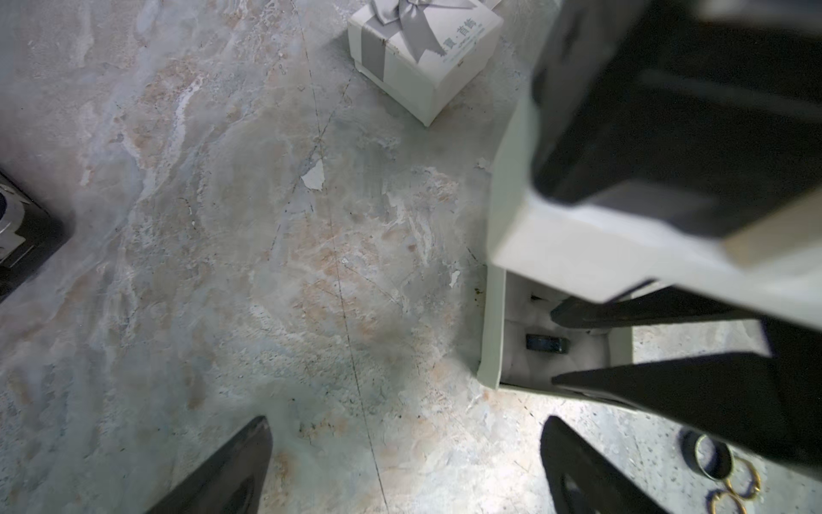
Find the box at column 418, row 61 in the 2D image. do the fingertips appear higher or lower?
Lower.
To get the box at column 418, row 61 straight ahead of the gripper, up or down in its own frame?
Up.
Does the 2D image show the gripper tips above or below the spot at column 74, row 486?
Above.
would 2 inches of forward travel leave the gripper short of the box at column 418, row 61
Yes.
